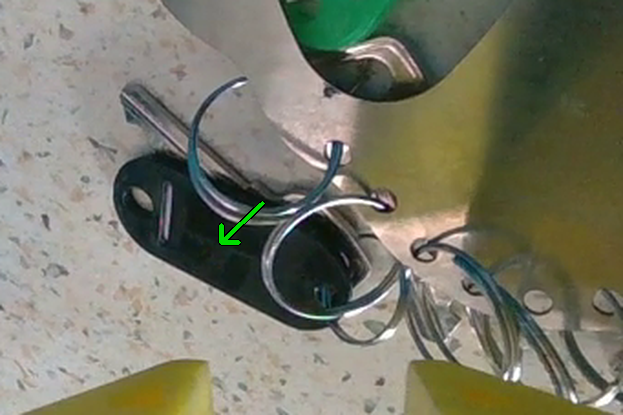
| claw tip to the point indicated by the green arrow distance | 0.040 m |
